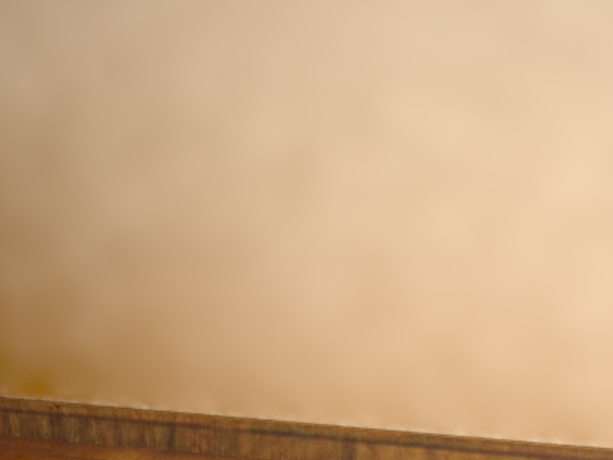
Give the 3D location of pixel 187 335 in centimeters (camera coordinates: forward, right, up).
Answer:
(323, -29, -25)

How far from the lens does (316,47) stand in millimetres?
2985

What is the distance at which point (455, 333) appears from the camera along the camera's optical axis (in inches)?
117

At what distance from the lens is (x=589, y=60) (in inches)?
109

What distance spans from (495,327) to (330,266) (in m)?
0.41

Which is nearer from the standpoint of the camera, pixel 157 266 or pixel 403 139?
pixel 403 139

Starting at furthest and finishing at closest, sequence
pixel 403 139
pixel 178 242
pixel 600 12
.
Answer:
pixel 178 242 > pixel 403 139 > pixel 600 12

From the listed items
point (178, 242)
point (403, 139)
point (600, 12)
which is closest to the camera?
point (600, 12)

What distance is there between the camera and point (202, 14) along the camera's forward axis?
3.07 m

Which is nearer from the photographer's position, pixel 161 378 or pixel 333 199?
pixel 333 199

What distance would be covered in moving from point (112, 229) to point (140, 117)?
0.94 feet

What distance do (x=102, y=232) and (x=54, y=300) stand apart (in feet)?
0.75

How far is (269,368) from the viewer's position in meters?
3.16

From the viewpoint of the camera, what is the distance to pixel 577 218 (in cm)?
283

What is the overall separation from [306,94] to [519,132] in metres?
0.50

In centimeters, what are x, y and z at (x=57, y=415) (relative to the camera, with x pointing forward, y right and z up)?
(339, -62, -47)

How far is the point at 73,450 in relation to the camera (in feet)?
10.9

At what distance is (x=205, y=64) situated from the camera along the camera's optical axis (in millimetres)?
3091

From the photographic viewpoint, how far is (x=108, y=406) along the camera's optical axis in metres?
3.34

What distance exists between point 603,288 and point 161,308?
1.08 m

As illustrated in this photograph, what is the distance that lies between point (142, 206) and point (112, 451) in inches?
24.0

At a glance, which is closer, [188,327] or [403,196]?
[403,196]

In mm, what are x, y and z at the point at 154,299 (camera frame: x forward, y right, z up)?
(3241, -366, -168)
